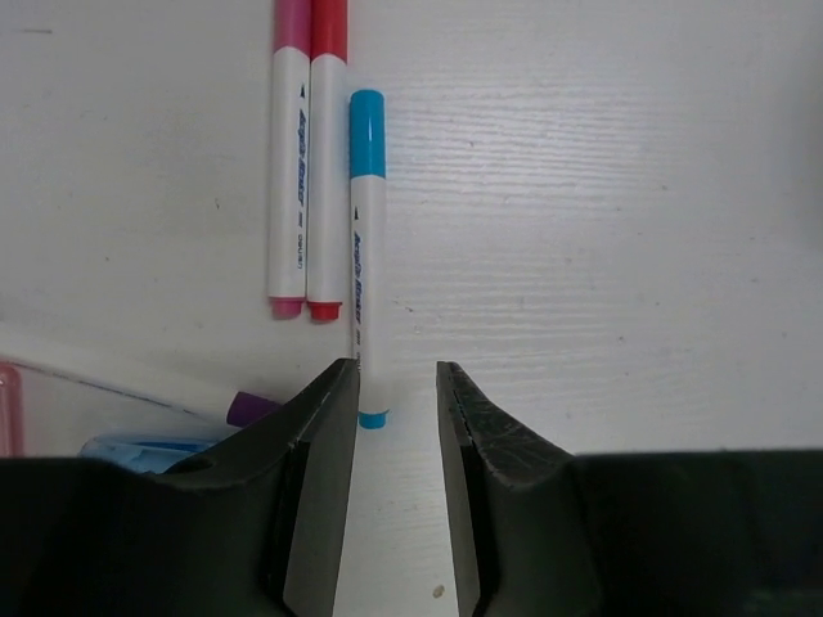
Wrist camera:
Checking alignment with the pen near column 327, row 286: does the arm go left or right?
left
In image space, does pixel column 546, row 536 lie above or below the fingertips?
below
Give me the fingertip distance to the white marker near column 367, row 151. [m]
0.081 metres
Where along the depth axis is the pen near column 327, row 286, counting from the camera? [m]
0.178 metres
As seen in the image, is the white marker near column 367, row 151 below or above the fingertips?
above
